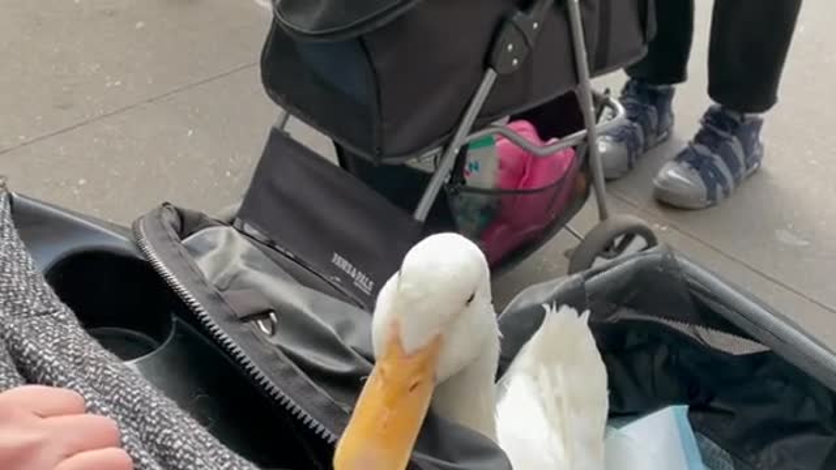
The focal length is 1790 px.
Q1. Tell me how wide the blue and white sneaker located at column 712, row 161 is.
A1. 0.12 meters

Q2. how far is the pink bag located at column 528, row 193 from the mesh panel located at column 707, row 336 in real life
A2. 0.47 meters

Q3. As seen in the photo, which lies farther from the camera: the blue and white sneaker located at column 712, row 161 or the stroller support bar located at column 559, row 144?
A3. The blue and white sneaker

